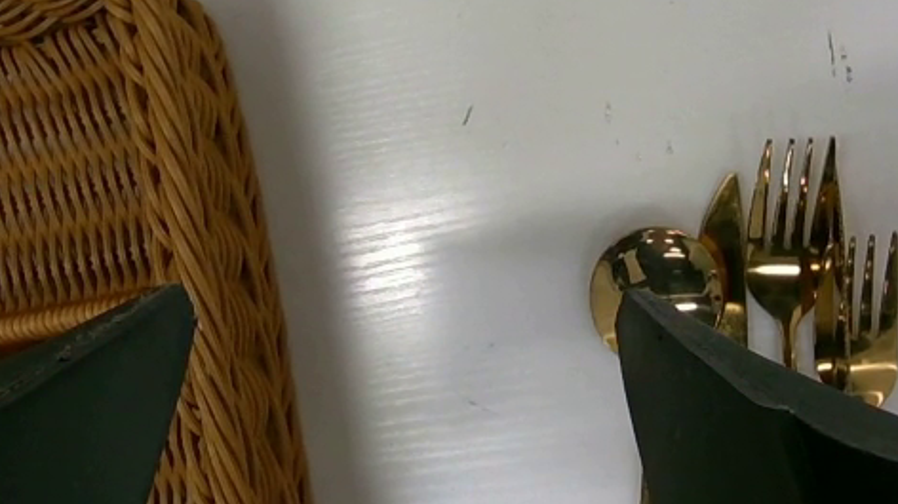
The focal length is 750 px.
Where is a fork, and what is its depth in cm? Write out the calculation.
Location: (782, 257)
Endpoints: (746, 254), (820, 254)
Size in pixels = 820 − 746 = 74 px
Real size ≈ 2.1 cm
Depth = focal length × real size ÷ size in pixels = 750 × 2.1 ÷ 74 = 21.3 cm
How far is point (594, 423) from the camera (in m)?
0.245
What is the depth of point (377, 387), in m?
0.261
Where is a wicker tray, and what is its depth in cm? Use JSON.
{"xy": [25, 143], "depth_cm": 28.3}
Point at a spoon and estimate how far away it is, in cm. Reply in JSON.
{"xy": [661, 261], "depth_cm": 21.2}
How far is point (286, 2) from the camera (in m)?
0.269
